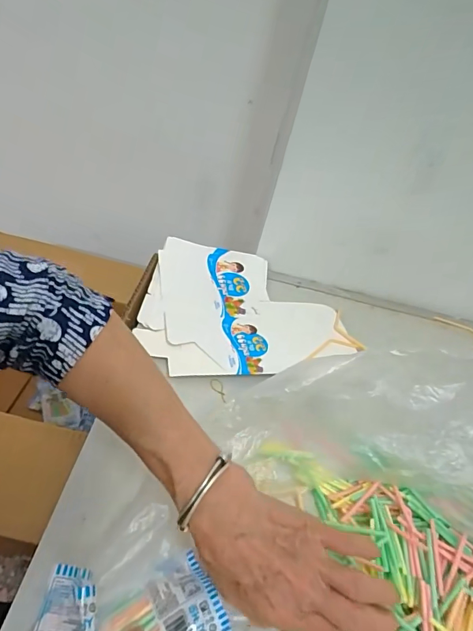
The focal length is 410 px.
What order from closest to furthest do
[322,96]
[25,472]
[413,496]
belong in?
1. [413,496]
2. [25,472]
3. [322,96]

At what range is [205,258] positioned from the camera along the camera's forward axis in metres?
0.651

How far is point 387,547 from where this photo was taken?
0.353 metres

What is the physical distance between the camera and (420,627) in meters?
0.308

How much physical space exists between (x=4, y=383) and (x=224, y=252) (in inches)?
19.63

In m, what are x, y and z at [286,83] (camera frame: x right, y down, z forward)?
(0.123, -0.574, 1.026)

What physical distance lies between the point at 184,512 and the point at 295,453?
16.4 cm

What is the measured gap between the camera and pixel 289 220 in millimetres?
852

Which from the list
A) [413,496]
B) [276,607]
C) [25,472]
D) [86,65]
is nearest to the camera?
[276,607]

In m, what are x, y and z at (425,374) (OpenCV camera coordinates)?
(0.166, 0.052, 0.364)

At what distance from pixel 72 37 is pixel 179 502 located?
3.344 feet

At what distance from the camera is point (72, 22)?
35.50 inches

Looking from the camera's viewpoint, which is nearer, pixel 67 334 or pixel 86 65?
pixel 67 334

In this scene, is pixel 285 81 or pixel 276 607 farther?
pixel 285 81

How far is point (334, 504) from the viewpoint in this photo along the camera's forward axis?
389 millimetres

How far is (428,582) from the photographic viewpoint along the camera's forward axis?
0.331 m

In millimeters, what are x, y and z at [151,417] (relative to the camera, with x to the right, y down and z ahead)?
(-60, 72, 293)

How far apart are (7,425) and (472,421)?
0.506m

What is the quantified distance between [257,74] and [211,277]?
2.134 ft

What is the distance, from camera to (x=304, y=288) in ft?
2.267

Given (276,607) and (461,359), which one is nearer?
(276,607)

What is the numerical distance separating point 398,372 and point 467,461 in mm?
99

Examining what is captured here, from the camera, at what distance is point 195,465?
287mm
